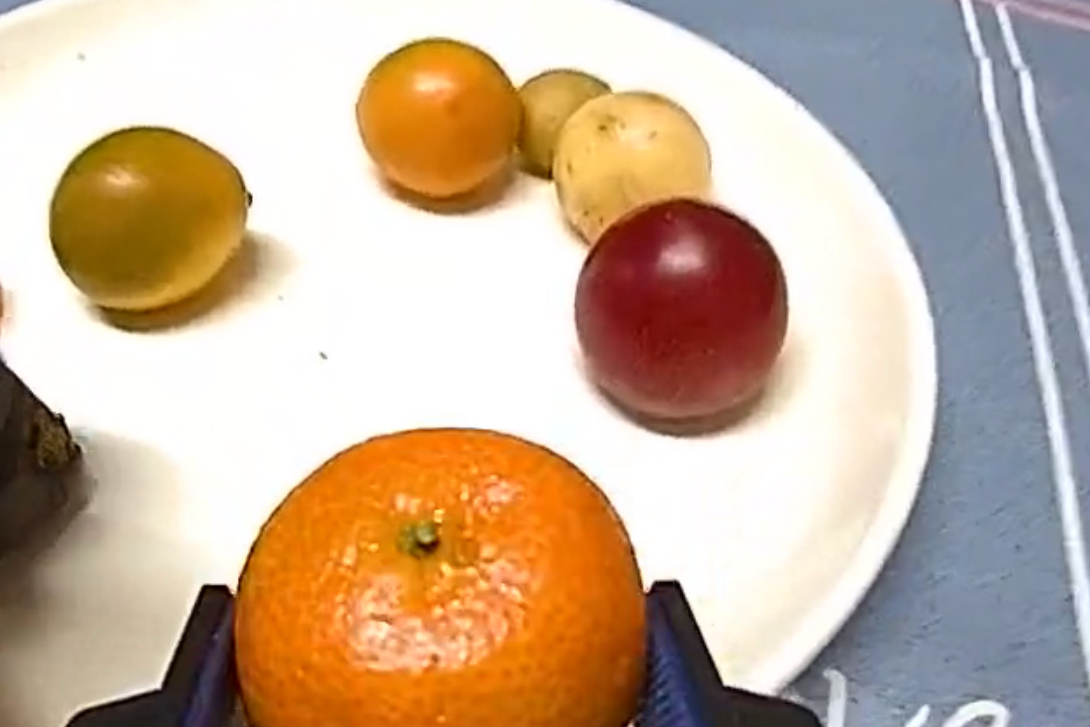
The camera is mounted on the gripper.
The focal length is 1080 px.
Could you check if the cherry tomato located at (682, 282) is to the left or right of the white oval plate located at (370, 314) in this image?
[A] left
[B] right
Answer: B
Is the width of the cherry tomato located at (682, 282) larger than 1 in?
[A] No
[B] Yes
Answer: B
